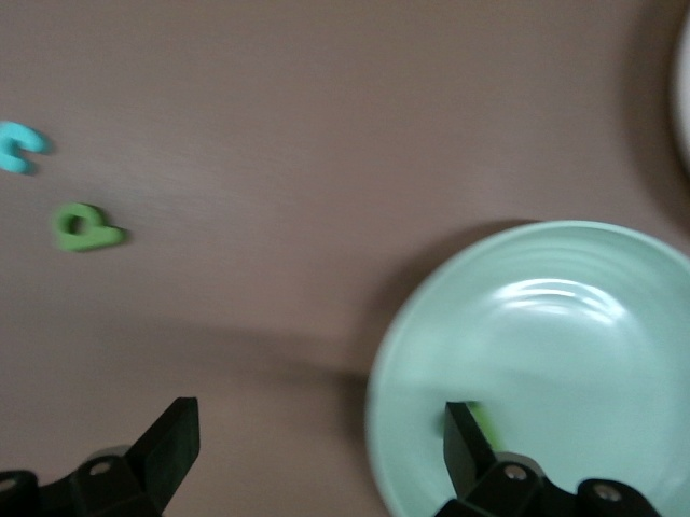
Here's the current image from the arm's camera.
> What would it take, sideways and vertically, for the arm to point at the green plate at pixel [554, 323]?
4.8 in to the right and 0.9 in up
> How much approach distance remains between the fingertips and the green plate?
about 2.6 in
